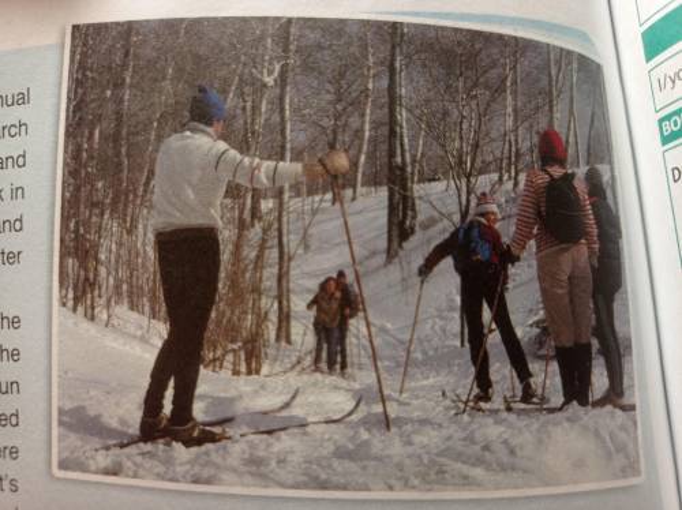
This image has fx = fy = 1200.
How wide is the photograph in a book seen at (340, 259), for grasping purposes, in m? 0.087 meters wide.
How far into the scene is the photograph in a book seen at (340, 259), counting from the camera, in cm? It's about 18.1 centimeters away.
